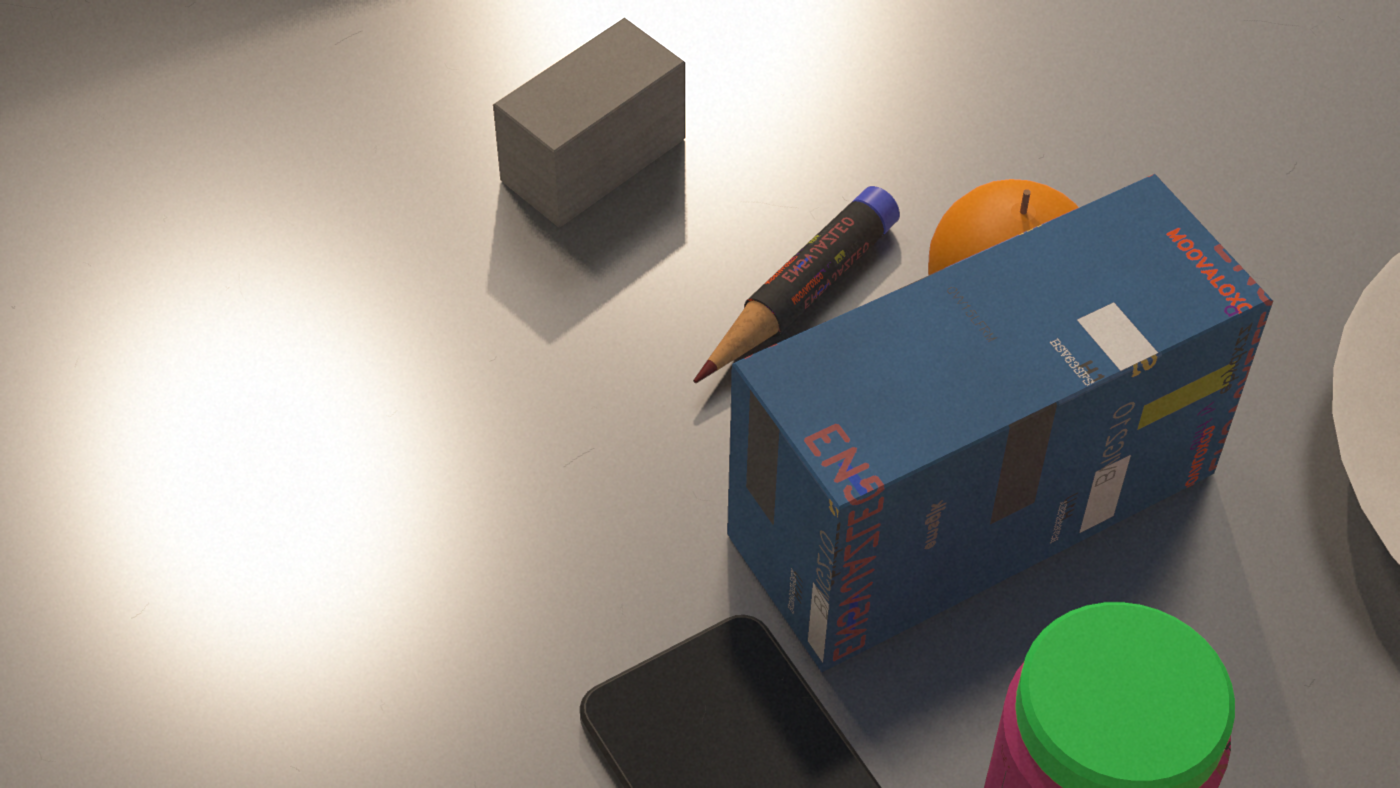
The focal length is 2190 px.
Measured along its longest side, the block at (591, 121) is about 0.082 m.
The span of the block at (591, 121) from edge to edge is 0.053 m.
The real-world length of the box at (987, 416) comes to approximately 0.188 m.
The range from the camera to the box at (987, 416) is 0.651 m.
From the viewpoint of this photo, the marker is 0.787 m away.
